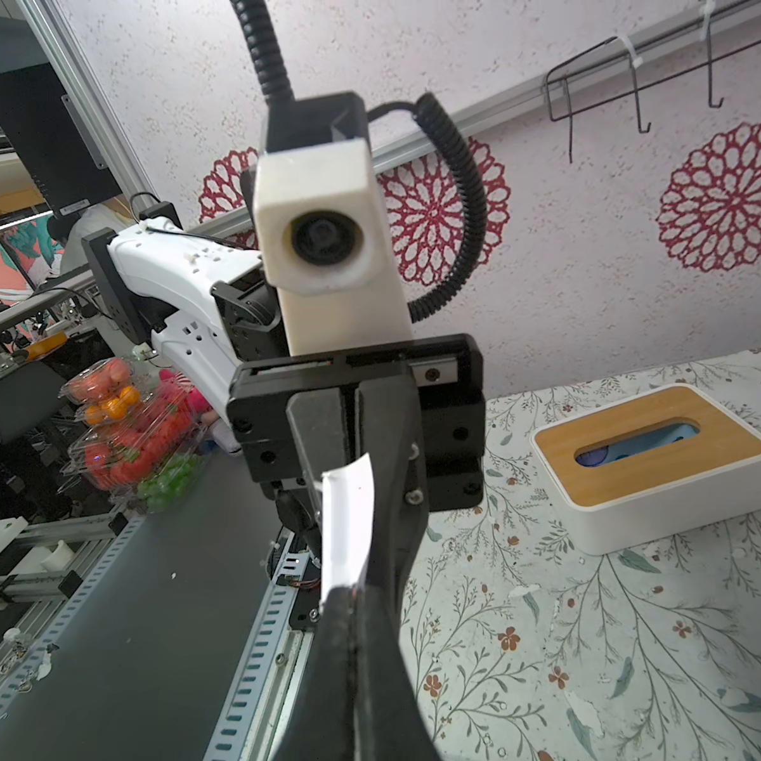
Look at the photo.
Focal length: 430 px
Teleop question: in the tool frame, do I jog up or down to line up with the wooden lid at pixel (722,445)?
Down
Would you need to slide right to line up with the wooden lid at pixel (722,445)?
Yes
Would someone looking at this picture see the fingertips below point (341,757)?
No
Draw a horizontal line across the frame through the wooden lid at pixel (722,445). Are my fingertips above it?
No
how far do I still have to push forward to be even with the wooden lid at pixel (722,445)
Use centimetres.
26.2 cm
